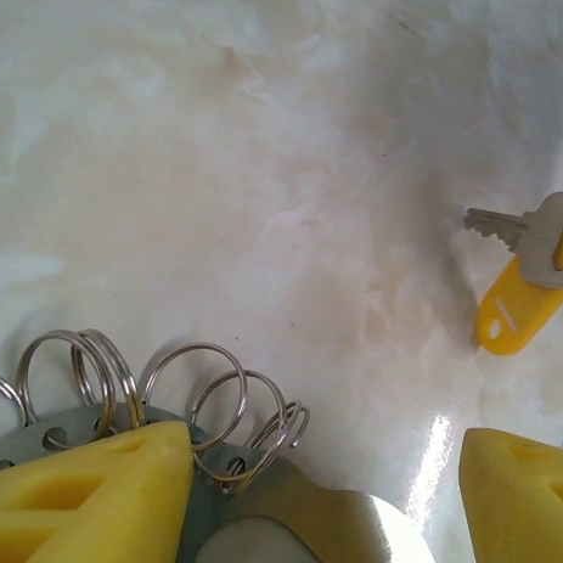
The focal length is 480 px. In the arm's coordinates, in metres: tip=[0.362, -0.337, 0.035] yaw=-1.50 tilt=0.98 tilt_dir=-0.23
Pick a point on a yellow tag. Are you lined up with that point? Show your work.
Yellow tag: at (516, 308)
Where the gripper would land if it went straight down: (294, 458)
Offset right in the picture ~ 0.055 m
Offset up in the picture ~ 0.038 m
Picture right, in the arm's axes = (cos(yaw), sin(yaw)) = (cos(-1.50), sin(-1.50)) = (0.071, -0.997)
Picture up, in the arm's axes = (-sin(yaw), cos(yaw)) = (0.997, 0.071)
Move = offset right * picture right + offset up * picture up = 0.055 * (0.071, -0.997) + 0.038 * (0.997, 0.071) = (0.042, -0.052) m
Goal = tip + move = (0.362, -0.337) + (0.042, -0.052) = (0.404, -0.389) m
Distance to move = sqrt(0.042**2 + (-0.052)**2) = 0.067 m
Lined up (within 0.02 m)? 0.067 >= 0.02, so no
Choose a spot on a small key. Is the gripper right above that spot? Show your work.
Small key: at (531, 235)
Where the gripper would land if it went straight down: (294, 458)
Offset right in the picture ~ 0.052 m
Offset up in the picture ~ 0.053 m
Picture right, in the arm's axes = (cos(yaw), sin(yaw)) = (cos(-1.50), sin(-1.50)) = (0.071, -0.997)
Picture up, in the arm's axes = (-sin(yaw), cos(yaw)) = (0.997, 0.071)
Move = offset right * picture right + offset up * picture up = 0.052 * (0.071, -0.997) + 0.053 * (0.997, 0.071) = (0.057, -0.048) m
Goal = tip + move = (0.362, -0.337) + (0.057, -0.048) = (0.419, -0.385) m
Distance to move = sqrt(0.057**2 + (-0.048)**2) = 0.075 m
Lined up (within 0.02 m)? 0.075 >= 0.02, so no
